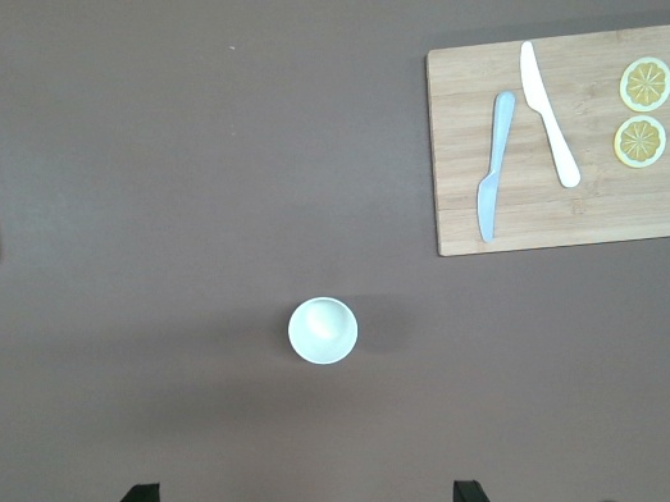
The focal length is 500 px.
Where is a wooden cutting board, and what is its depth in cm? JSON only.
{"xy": [665, 199], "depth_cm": 59.1}
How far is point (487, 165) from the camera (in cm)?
58.7
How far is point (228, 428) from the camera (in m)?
0.657
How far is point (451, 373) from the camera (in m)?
0.639
